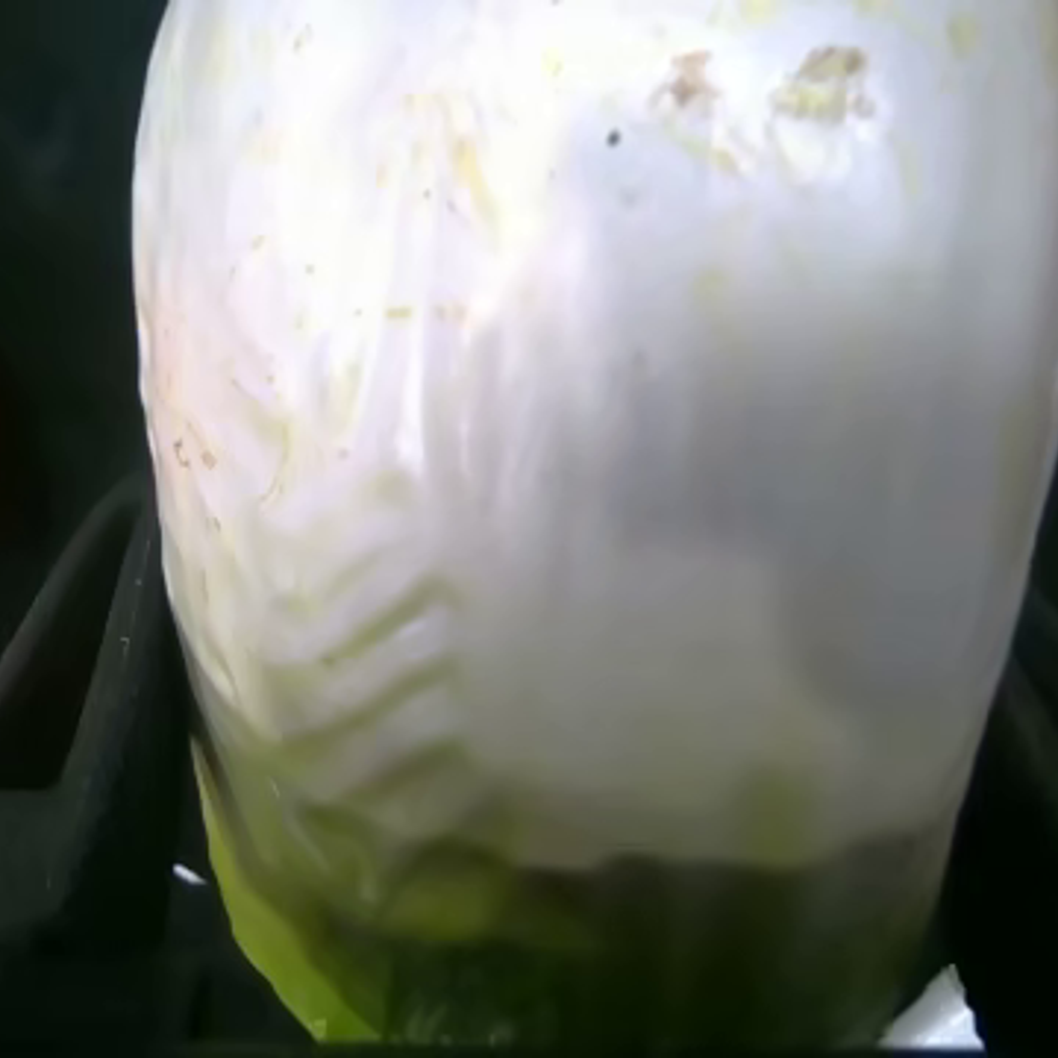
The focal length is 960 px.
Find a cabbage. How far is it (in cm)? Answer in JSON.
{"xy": [618, 501], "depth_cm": 6.5}
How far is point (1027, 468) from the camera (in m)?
0.071
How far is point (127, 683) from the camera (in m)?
0.089
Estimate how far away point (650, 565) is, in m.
0.066
